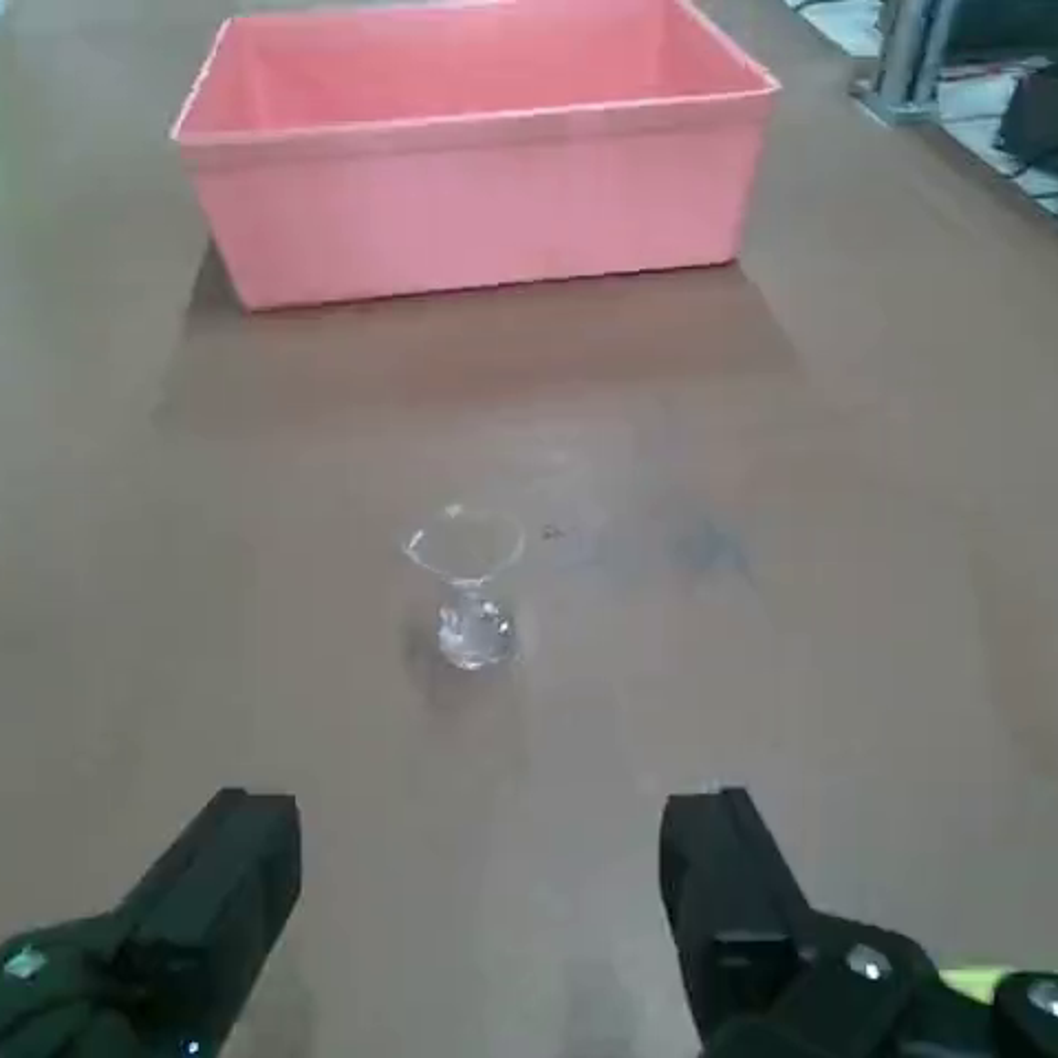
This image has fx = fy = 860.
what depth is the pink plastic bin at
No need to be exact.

44 cm from the camera.

